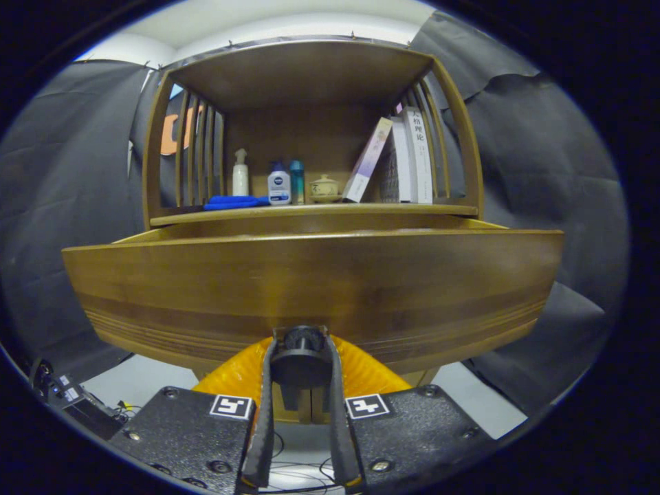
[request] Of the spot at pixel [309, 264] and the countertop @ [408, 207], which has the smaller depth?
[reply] The spot at pixel [309, 264]
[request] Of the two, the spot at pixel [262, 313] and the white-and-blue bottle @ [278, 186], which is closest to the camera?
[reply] The spot at pixel [262, 313]
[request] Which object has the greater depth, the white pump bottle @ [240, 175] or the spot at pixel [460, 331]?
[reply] The white pump bottle @ [240, 175]
